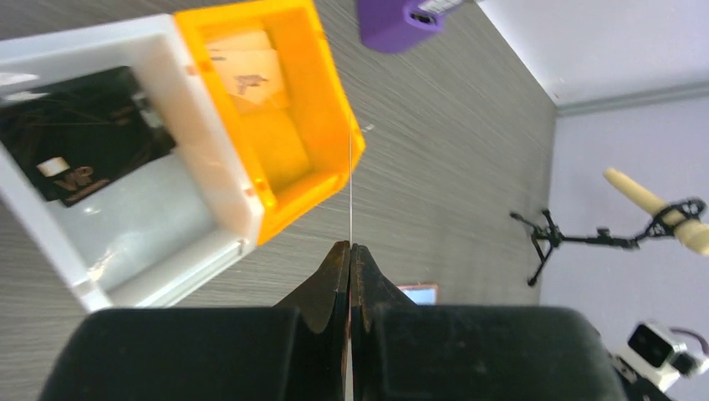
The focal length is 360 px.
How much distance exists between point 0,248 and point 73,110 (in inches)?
3.86

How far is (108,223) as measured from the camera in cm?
26.5

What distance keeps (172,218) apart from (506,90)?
27.03 inches

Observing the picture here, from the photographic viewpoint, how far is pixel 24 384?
0.773ft

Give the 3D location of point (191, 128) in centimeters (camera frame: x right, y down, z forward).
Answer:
(-11.6, -5.3, 25.8)

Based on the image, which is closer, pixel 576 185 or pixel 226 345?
pixel 226 345

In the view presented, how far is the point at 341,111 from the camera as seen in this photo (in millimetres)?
325

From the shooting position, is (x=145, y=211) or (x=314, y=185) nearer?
(x=145, y=211)

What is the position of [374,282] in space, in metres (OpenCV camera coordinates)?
(0.005, 0.021, 0.094)

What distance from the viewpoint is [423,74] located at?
0.541 metres

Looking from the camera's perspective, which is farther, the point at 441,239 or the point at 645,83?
the point at 645,83

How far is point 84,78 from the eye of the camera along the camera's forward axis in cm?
23.8

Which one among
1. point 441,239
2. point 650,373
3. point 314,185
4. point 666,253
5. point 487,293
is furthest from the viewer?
point 666,253

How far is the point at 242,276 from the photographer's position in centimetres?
34.0

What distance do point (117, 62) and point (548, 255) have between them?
0.842 m

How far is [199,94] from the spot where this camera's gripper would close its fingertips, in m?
0.158

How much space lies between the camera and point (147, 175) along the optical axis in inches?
11.13

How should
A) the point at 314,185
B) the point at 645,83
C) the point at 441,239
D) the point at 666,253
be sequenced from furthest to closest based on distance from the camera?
the point at 645,83, the point at 666,253, the point at 441,239, the point at 314,185

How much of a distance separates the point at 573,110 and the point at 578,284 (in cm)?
46.3

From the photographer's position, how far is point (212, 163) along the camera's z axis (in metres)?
0.266

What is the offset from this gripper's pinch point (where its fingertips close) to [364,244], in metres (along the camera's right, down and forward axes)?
(0.015, 0.035, 0.305)

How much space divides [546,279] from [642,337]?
0.499 m

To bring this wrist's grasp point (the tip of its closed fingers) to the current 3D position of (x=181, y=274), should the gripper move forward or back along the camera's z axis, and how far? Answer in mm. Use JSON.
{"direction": "forward", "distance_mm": 112}

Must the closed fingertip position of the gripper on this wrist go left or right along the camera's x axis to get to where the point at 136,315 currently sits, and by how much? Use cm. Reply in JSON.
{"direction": "left", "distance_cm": 1.7}

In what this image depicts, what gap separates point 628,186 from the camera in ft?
2.434

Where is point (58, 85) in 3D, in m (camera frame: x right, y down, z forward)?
(-0.190, -0.074, 0.229)

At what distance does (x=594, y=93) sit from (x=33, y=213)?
1.098 meters
